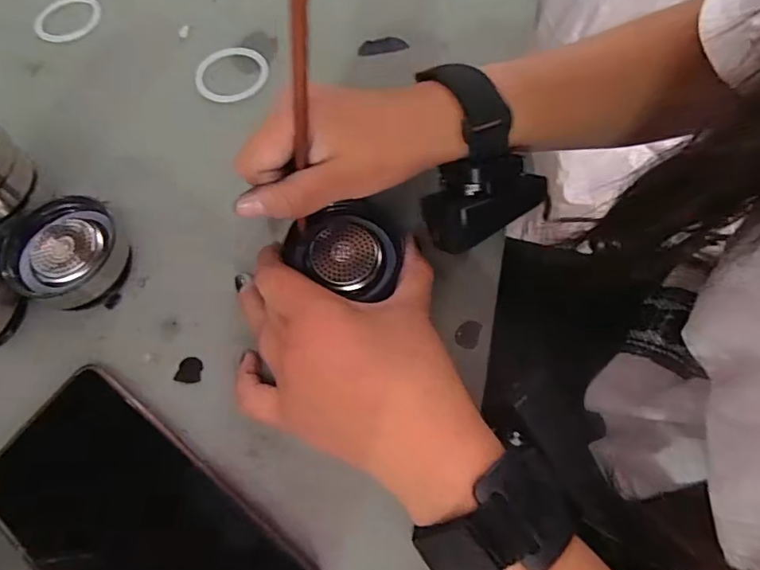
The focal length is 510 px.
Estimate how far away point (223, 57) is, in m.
0.384
